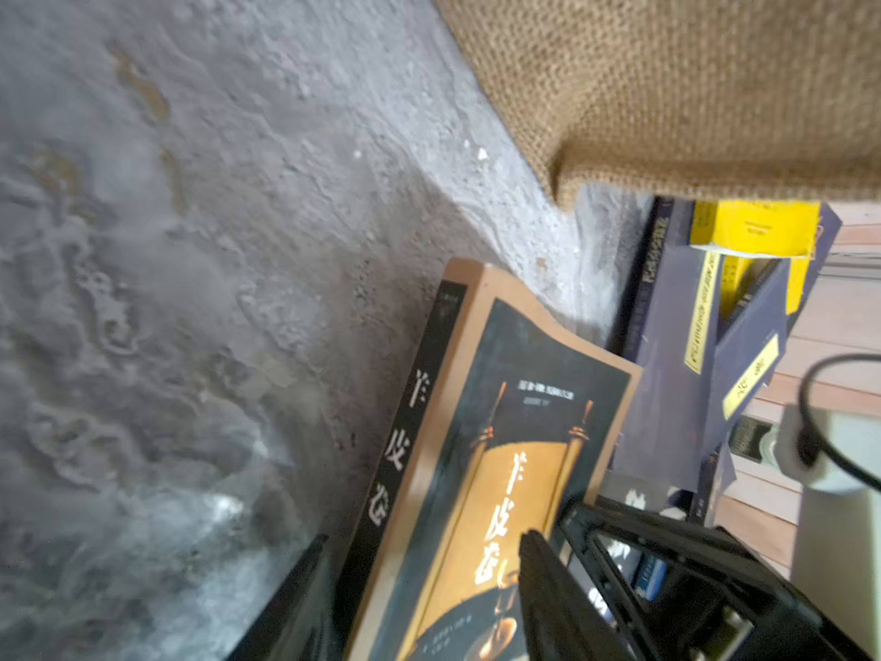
I'm the arm. In my wrist camera, how far is the yellow book at pixel 741,228 above or below where I'm pointing?
A. up: 4 centimeters B. down: 4 centimeters
Answer: A
Gripper needs to go left or right to reach the yellow label at pixel 770,352?
A. right B. left
Answer: A
Compute the distance along the gripper's forward axis from the finger tips to the yellow label at pixel 770,352.
A. 8 centimeters B. 26 centimeters C. 5 centimeters D. 15 centimeters
Answer: B
Relative to the gripper, how far over to the left or right is the yellow book at pixel 741,228?
A. right: 21 centimeters B. left: 21 centimeters
Answer: A
